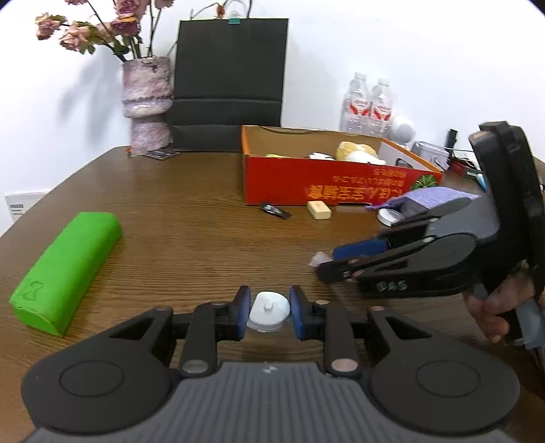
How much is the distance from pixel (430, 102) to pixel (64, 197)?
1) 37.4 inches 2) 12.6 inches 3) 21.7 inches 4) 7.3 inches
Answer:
1
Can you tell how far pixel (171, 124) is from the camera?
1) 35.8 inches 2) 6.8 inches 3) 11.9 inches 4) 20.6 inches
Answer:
4
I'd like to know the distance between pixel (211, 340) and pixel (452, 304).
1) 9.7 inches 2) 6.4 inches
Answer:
1
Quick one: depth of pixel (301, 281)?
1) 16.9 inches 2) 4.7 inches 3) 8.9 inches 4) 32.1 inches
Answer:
3
